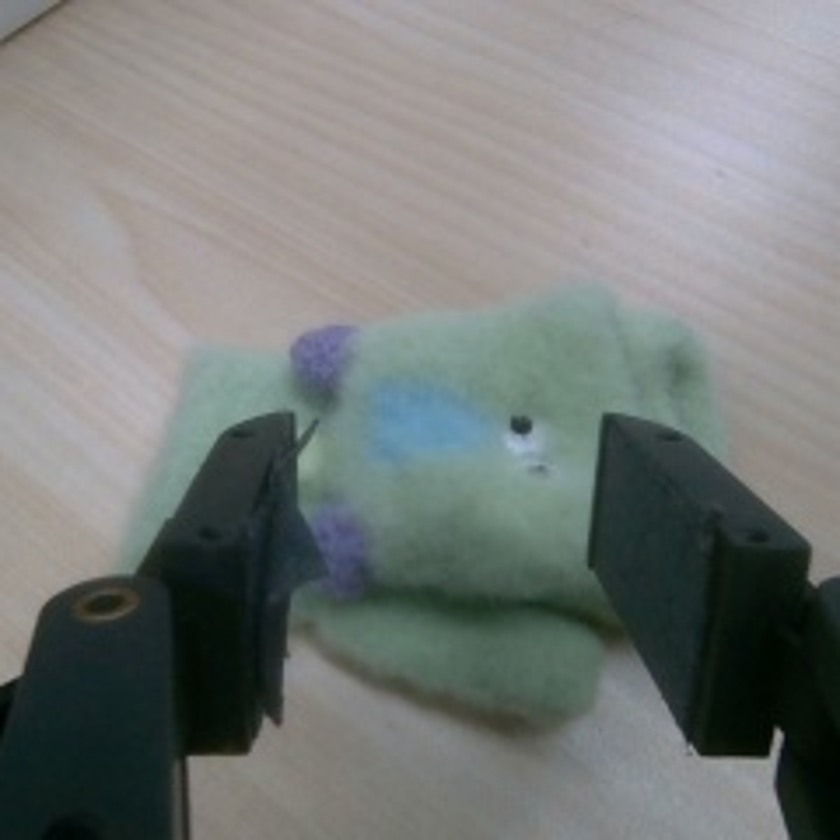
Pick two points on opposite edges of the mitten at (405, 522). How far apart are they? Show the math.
True span ~ 7.9 cm
Edges: (343, 662), (504, 301)
Span in the image = sqrt((504 - 343)**2 + (662 - 301)**2) = 395 px
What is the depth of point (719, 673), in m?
0.073
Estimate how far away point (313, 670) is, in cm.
14.5
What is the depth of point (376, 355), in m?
0.149
